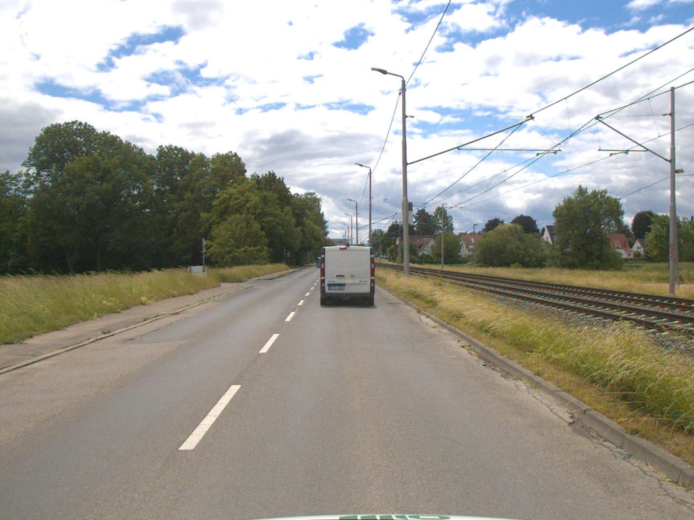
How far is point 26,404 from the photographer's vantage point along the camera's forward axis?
8193 mm

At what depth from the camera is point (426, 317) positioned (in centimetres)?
1934

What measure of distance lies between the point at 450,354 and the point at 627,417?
17.1 ft

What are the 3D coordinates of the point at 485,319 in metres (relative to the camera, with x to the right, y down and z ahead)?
(2.47, 1.01, 12.49)

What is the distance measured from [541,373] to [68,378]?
6.56 metres

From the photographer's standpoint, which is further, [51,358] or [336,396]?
[51,358]

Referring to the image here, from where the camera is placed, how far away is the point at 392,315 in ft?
66.4

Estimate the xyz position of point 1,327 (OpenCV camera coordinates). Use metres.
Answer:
(-6.91, 1.29, 14.10)

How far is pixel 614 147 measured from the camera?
1152 inches

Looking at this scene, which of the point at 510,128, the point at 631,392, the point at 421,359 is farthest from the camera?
the point at 510,128

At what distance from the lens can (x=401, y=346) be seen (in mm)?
12825

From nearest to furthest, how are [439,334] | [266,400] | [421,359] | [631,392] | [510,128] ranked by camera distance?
[631,392] < [266,400] < [421,359] < [439,334] < [510,128]

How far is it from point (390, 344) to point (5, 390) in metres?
6.58

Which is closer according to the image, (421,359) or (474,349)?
(421,359)

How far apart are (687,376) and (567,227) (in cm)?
7327

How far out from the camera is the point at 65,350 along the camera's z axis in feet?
42.5

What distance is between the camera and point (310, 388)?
27.8 ft

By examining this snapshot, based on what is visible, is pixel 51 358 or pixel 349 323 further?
pixel 349 323

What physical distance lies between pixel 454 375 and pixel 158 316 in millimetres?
12612

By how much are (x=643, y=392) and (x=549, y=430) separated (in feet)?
3.88

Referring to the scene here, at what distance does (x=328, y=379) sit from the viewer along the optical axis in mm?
9143

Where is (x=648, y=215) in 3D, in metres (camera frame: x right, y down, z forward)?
(22.85, -3.23, 52.65)

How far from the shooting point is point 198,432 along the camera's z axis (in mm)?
6356
